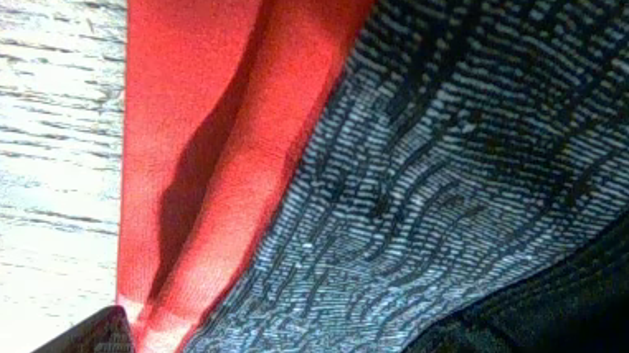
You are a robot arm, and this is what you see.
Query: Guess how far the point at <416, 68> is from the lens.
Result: Around 6.3 centimeters.
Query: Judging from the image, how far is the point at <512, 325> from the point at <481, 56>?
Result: Around 6.1 centimeters.
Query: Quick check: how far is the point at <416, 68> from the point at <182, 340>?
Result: Around 8.0 centimeters.
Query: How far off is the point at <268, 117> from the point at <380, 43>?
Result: Around 2.0 centimeters.
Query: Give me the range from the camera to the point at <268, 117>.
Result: Around 7.4 centimeters.
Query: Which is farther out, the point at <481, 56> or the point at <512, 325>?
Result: The point at <512, 325>.
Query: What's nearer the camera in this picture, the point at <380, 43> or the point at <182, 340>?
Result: The point at <380, 43>.
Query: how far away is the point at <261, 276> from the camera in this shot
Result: Around 9.6 centimeters.
